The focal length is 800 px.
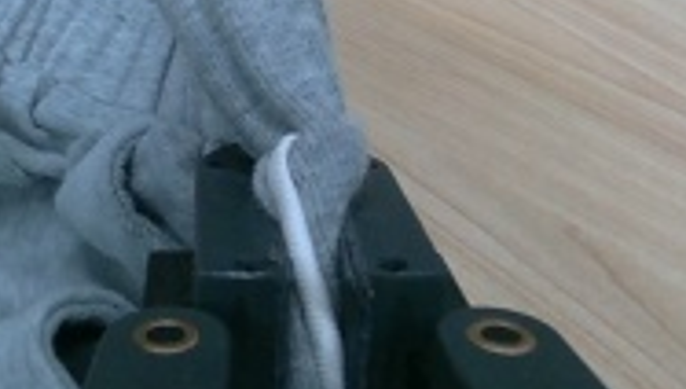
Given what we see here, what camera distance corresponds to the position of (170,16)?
0.332ft

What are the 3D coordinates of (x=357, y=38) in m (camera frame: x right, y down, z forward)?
(0.004, -0.047, 0.240)

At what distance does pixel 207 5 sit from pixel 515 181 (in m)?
0.147

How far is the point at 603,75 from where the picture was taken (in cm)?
25.0

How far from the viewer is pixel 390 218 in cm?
9.1

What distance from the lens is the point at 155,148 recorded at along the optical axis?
0.161 meters

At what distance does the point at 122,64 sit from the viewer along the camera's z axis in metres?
0.186

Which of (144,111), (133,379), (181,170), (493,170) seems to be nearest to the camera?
(133,379)

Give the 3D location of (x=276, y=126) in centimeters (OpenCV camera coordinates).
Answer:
(-0.8, -0.8, 9.8)

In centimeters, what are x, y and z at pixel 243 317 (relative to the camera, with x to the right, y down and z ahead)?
(-1.0, 1.2, 7.9)

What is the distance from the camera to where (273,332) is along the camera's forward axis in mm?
80

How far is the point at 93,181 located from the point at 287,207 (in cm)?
8.6

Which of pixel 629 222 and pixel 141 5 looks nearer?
pixel 141 5

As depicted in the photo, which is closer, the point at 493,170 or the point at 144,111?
the point at 144,111

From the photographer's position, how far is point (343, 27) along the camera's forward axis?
24.1 centimetres

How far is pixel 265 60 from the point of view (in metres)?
0.095

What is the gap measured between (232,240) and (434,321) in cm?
2.2

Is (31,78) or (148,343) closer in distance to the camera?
(148,343)

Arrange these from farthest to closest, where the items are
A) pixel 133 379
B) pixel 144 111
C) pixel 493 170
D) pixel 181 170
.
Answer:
pixel 493 170 > pixel 144 111 > pixel 181 170 > pixel 133 379

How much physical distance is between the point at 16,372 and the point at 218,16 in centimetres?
9.6

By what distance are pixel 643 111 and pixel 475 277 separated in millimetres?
77

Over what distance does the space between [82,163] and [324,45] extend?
85 mm

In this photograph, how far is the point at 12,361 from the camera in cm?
15.5
